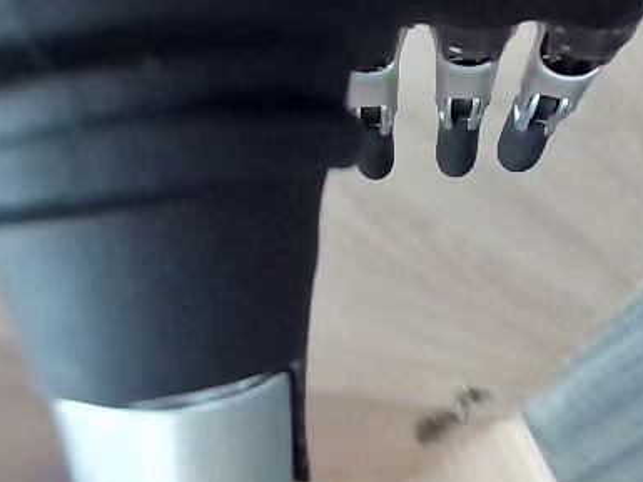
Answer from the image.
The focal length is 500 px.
additional distance the spot at pixel (510, 447) beyond the spot at pixel (283, 427): 51.1 cm
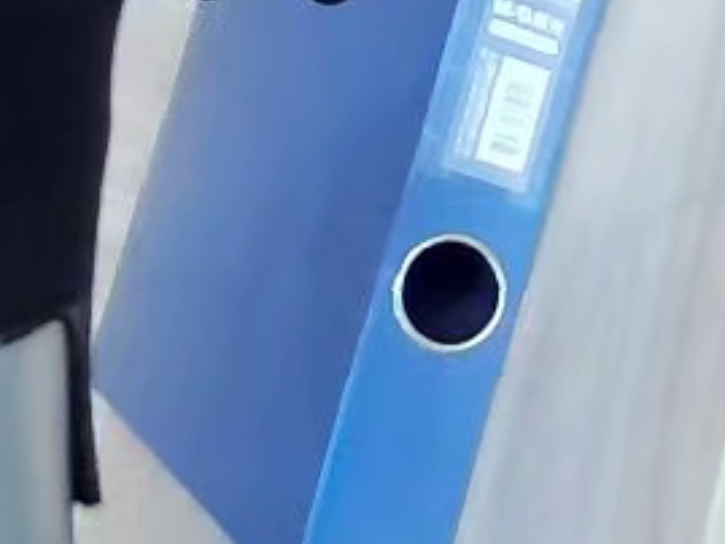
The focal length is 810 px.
additional distance the spot at pixel (190, 451) beyond the spot at pixel (658, 445): 8.8 cm
